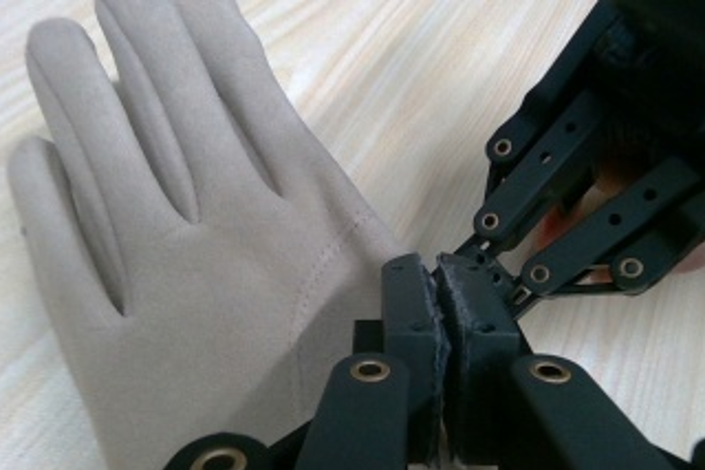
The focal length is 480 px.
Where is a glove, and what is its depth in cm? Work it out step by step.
Location: (210, 243)
Opposite edges: (41, 284), (338, 166)
Size in pixels = sqrt((338 - 41)^2 + (284 - 166)^2) = 320 px
True size ≈ 10.1 cm
Depth = focal length * true size / size in pixels = 480 * 10.1 / 320 = 15.2 cm
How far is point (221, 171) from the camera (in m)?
0.171
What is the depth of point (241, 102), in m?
0.184
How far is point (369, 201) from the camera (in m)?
0.187
